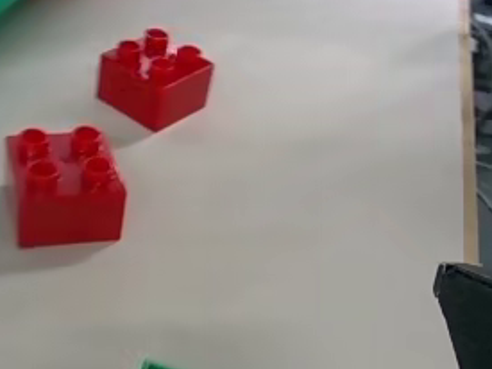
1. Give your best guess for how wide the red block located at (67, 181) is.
3 centimetres
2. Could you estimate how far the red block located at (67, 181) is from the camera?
21 centimetres
